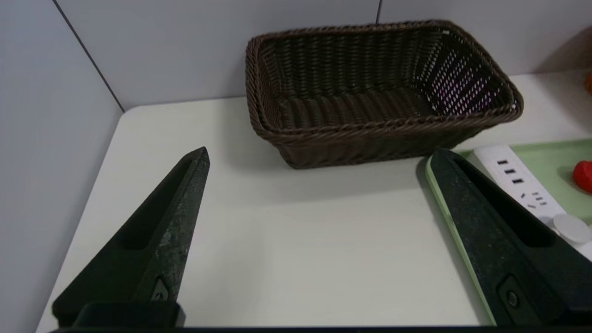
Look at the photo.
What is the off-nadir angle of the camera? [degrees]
38 deg
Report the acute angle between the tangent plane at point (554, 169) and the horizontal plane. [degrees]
1 deg
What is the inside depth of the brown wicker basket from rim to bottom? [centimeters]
9.4 cm
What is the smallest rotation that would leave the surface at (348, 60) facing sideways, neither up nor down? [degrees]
7 deg
